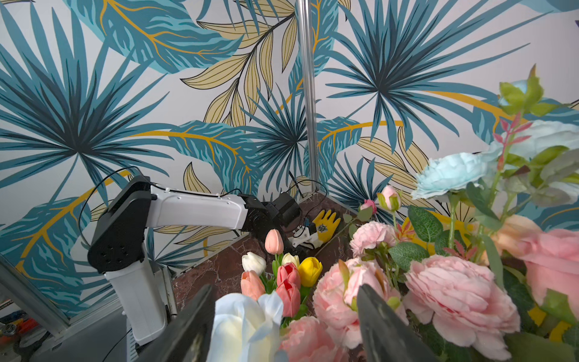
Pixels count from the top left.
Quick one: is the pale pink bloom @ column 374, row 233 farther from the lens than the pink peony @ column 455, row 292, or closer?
farther
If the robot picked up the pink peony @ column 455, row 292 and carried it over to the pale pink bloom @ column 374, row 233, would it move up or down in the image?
up
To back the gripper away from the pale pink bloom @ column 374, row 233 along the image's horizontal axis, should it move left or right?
left
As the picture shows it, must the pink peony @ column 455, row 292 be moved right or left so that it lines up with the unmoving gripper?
left
